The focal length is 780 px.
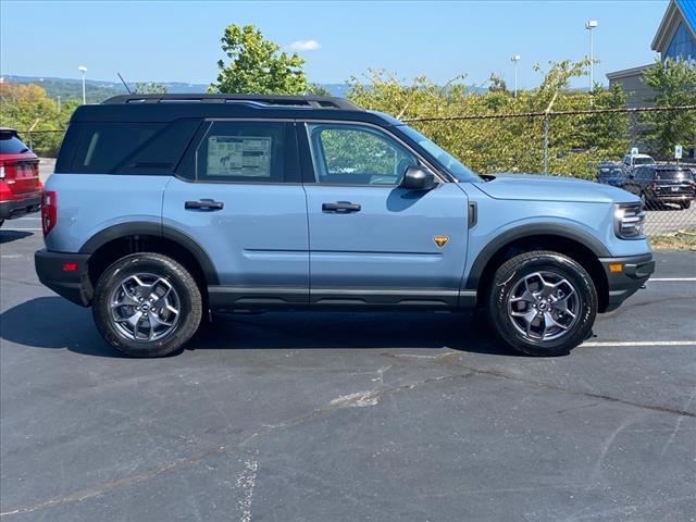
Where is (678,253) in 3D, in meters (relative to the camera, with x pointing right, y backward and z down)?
(4.65, -10.98, -0.10)

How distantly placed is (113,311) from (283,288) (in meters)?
1.34

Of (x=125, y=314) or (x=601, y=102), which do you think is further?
(x=601, y=102)

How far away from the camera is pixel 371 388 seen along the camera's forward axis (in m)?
5.28

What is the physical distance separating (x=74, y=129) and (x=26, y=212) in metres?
7.17

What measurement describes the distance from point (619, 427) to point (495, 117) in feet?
29.1

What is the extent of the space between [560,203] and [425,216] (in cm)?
102

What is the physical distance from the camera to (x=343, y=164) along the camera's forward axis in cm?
607

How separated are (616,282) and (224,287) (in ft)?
9.79

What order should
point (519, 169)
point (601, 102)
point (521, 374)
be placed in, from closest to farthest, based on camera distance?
point (521, 374)
point (519, 169)
point (601, 102)

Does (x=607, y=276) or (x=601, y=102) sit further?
(x=601, y=102)

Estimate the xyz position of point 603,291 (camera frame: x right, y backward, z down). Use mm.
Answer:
(1964, -6004, 239)

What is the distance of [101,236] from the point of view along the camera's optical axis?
236 inches

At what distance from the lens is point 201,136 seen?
6066 millimetres

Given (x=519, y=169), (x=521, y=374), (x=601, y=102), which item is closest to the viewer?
(x=521, y=374)

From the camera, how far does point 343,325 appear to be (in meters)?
7.06

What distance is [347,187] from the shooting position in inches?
232

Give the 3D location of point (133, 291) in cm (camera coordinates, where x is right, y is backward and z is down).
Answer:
(-168, -609, 24)

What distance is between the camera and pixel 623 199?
596 cm

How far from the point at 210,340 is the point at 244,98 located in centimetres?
206

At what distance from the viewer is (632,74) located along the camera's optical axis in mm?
55531

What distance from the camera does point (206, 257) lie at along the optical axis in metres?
5.98

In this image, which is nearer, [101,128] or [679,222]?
[101,128]
